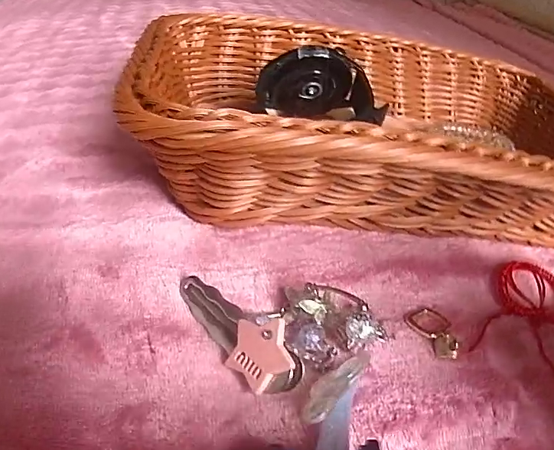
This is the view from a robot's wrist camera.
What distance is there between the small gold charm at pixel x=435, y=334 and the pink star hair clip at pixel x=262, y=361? 6.7 cm
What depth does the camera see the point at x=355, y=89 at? 24.3 cm
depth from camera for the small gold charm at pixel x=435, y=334 16.0 cm
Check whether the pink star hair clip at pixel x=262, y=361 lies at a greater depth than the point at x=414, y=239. no
